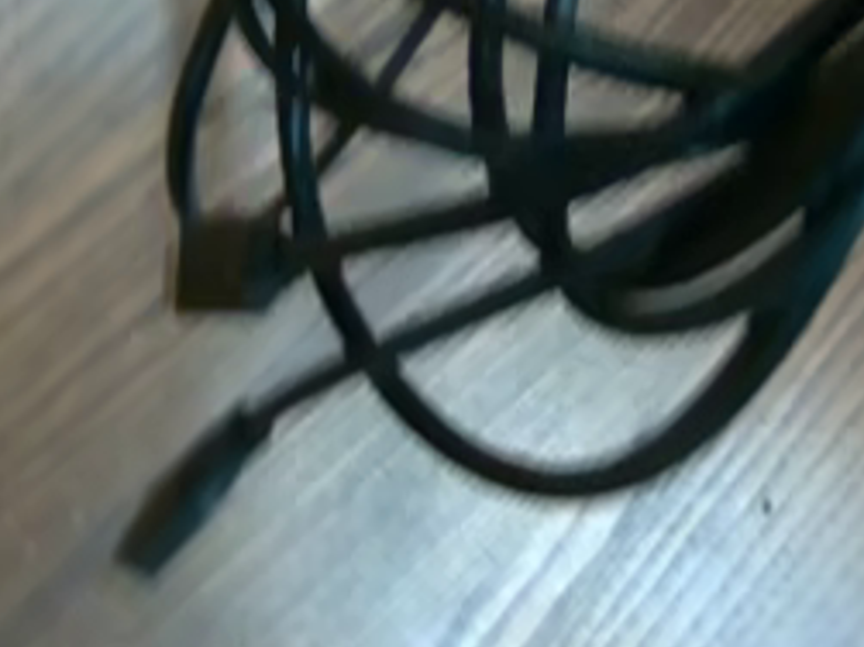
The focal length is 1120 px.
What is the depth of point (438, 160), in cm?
30.5
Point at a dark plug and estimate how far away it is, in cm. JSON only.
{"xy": [197, 480], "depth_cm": 29.3}
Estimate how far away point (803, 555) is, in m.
0.351
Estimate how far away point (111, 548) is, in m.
0.288
